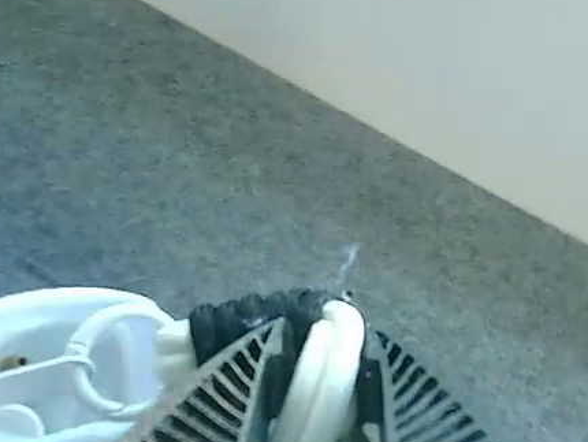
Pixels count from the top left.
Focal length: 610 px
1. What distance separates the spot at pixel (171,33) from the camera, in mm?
About 496mm
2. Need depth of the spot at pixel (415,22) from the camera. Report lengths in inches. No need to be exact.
About 16in
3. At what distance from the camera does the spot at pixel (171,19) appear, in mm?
About 506mm
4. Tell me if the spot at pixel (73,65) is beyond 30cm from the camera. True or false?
True
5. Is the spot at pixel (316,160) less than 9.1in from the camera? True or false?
False
